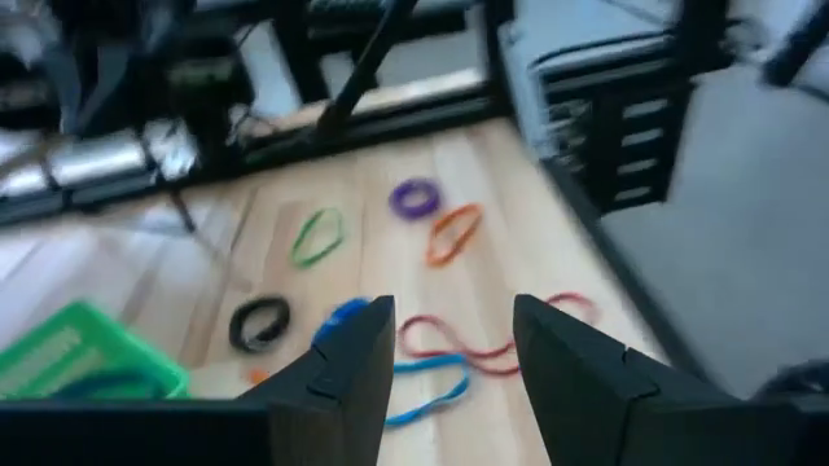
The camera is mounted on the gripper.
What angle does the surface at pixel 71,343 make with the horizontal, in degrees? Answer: 75
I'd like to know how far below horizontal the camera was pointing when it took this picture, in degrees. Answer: 38
